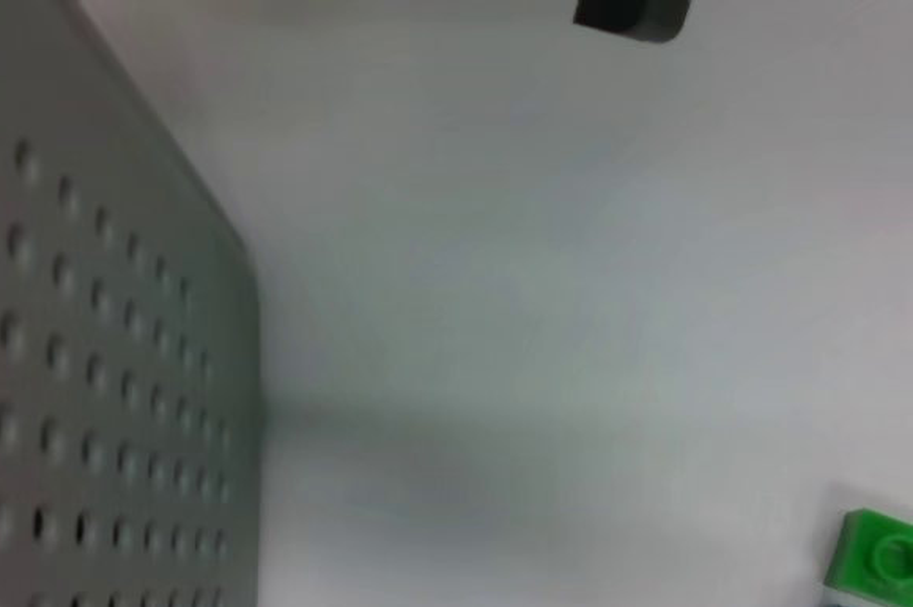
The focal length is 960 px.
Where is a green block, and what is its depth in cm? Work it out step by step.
Location: (872, 562)
Edge pixels: (867, 598), (893, 519)
Apparent span = √((893 - 867)² + (598 - 519)²) = 83 px
Physical span ≈ 1.6 cm
Depth = focal length × physical span / apparent span = 960 × 1.6 / 83 = 18.5 cm
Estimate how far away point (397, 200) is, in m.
0.217
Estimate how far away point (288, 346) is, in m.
0.214
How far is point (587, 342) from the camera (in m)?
0.205
